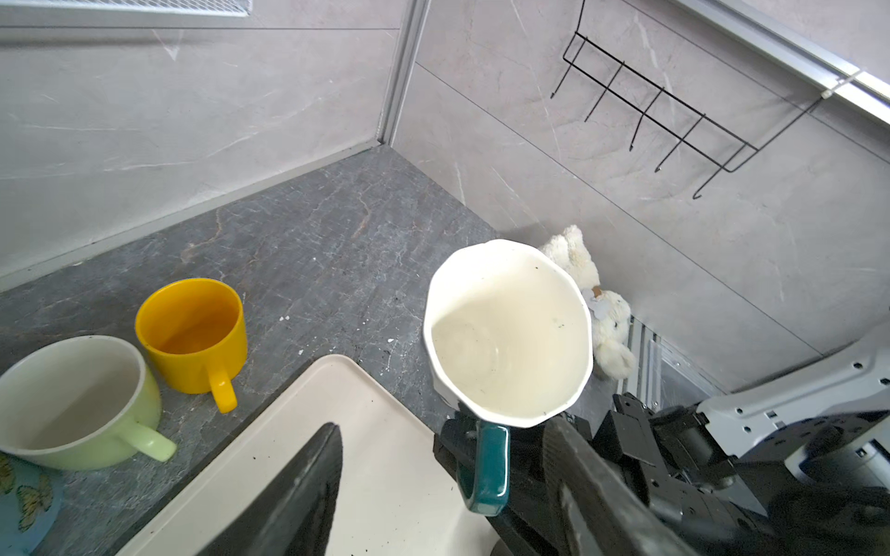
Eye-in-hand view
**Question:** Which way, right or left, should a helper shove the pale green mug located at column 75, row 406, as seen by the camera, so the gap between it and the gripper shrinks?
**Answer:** right

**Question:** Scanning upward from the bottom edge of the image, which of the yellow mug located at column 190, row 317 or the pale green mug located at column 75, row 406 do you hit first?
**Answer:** the pale green mug

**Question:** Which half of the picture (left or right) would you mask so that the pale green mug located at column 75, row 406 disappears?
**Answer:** left

